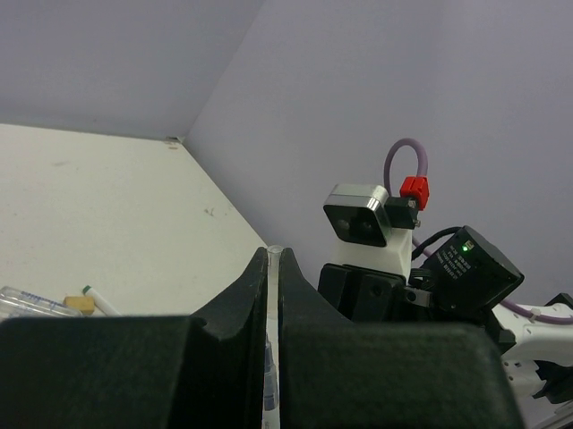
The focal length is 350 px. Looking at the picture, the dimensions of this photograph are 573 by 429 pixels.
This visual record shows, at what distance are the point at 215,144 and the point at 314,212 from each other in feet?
1.14

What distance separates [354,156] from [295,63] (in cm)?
26.9

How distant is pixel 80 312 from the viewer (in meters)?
0.42

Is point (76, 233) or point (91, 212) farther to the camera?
point (91, 212)

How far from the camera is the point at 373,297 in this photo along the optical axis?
0.22 metres

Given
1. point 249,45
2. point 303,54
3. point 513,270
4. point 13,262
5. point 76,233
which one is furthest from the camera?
point 249,45

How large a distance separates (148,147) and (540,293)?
87.5cm

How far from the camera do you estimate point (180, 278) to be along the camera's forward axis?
0.59 m

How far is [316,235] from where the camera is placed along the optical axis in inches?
32.63

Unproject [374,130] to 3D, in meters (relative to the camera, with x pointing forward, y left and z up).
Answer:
(0.744, -0.176, 0.184)

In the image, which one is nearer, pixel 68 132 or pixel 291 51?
pixel 68 132

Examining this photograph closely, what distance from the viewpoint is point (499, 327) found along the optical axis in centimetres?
33.6

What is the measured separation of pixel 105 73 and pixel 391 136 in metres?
0.60

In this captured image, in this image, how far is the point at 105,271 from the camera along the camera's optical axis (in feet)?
1.68

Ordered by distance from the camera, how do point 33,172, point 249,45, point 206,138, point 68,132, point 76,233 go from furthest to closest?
1. point 206,138
2. point 249,45
3. point 68,132
4. point 33,172
5. point 76,233

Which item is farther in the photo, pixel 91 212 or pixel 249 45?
pixel 249 45

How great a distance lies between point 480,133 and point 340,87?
11.99 inches

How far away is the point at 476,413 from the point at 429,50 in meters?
0.78

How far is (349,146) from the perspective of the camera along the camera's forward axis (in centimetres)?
77.3

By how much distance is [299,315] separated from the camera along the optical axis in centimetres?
7.9

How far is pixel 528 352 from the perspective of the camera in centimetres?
37.4

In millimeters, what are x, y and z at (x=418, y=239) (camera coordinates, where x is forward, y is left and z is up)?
(717, -260, -45)

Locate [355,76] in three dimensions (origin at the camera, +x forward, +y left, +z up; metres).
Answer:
(0.754, -0.138, 0.306)
